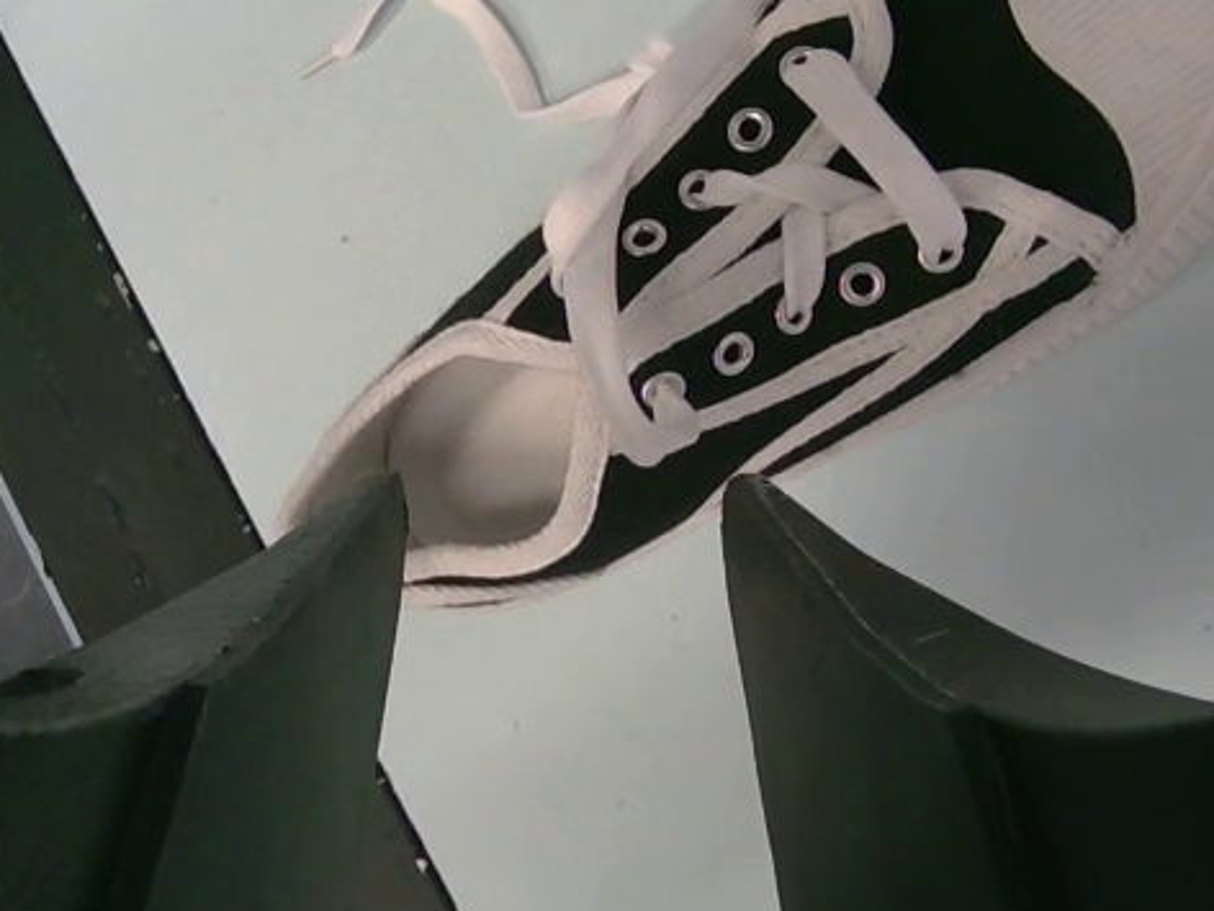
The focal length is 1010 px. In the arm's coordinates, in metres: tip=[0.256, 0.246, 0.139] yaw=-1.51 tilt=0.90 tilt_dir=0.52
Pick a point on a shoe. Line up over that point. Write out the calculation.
Shoe: pixel (868, 217)
Where the gripper would land: (693, 437)
Gap right in the picture ≈ 0.027 m
Gap up in the picture ≈ 0.041 m
Picture right, in the arm's axes = (cos(yaw), sin(yaw)) = (cos(-1.51), sin(-1.51)) = (0.061, -0.998)
Picture up, in the arm's axes = (-sin(yaw), cos(yaw)) = (0.998, 0.061)
Move = gap right · picture right + gap up · picture up = 0.027 · (0.061, -0.998) + 0.041 · (0.998, 0.061) = (0.043, -0.024) m
Target = tip + move = (0.256, 0.246) + (0.043, -0.024) = (0.299, 0.222) m
Length of the move = √(0.043² + (-0.024)²) = 0.049 m
Lined up already (within 0.02 m)? 0.049 ≥ 0.02, so no
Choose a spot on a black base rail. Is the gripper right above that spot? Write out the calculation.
Black base rail: pixel (32, 333)
Where the gripper would land: (693, 437)
Gap right in the picture ≈ -0.318 m
Gap up in the picture ≈ 0.006 m
Picture right, in the arm's axes = (cos(yaw), sin(yaw)) = (cos(-1.51), sin(-1.51)) = (0.061, -0.998)
Picture up, in the arm's axes = (-sin(yaw), cos(yaw)) = (0.998, 0.061)
Move = gap right · picture right + gap up · picture up = -0.318 · (0.061, -0.998) + 0.006 · (0.998, 0.061) = (-0.013, 0.318) m
Target = tip + move = (0.256, 0.246) + (-0.013, 0.318) = (0.243, 0.564) m
Length of the move = √((-0.013)² + 0.318²) = 0.318 m
Lined up (within 0.02 m)? 0.318 ≥ 0.02, so no
